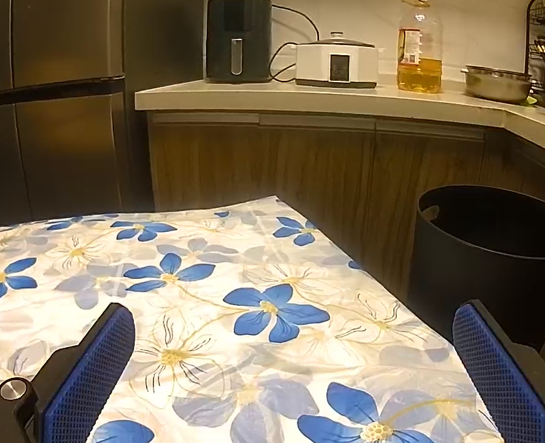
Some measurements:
From the viewpoint of this photo, the flowered cloth at [183, 329] is 13.1 in away.
Seen from the camera, of point [311, 402] and point [245, 293] the further one is point [245, 293].
Depth-wise, point [444, 375] exceeds point [67, 411] by 8.1 in.
The estimated distance from the flowered cloth at [183, 329] to point [245, 293] is 3.2 in.
The depth of point [116, 136] is 35.9 in.
As for point [394, 158] and point [337, 74], the farther away is point [337, 74].
